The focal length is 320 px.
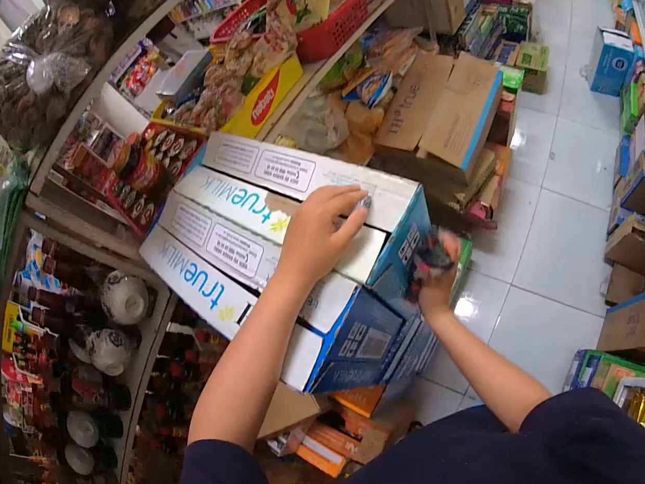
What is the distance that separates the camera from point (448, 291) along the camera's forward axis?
1.335 feet

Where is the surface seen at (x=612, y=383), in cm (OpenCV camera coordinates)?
(75.5, 41.4, 53.1)

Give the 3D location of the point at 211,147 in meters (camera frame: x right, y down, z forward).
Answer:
(-0.206, -0.163, 0.535)

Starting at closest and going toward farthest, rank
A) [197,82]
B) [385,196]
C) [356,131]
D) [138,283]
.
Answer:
1. [385,196]
2. [138,283]
3. [197,82]
4. [356,131]

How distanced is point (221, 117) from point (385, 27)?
3.044 feet

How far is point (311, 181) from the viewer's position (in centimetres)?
41.2

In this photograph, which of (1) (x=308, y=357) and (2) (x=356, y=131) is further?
(2) (x=356, y=131)

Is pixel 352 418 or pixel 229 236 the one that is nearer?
pixel 229 236

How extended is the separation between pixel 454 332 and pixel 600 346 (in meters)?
1.004

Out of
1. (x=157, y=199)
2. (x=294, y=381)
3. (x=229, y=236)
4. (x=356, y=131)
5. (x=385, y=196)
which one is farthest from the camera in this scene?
(x=356, y=131)

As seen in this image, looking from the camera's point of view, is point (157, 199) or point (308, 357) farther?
point (157, 199)

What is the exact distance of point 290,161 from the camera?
0.436 meters

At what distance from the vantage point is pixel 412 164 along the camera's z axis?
3.401 feet

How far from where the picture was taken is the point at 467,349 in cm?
37.6

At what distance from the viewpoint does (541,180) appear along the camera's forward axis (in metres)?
1.184

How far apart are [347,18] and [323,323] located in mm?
700

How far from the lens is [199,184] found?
1.659 ft

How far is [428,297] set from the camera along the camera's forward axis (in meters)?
0.400

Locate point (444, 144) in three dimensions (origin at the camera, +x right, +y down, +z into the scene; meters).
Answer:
(0.346, -0.284, 0.843)

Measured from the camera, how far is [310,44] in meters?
0.657

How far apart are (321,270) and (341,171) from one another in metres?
0.134

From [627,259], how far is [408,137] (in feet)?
3.010

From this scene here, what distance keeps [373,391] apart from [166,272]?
645mm
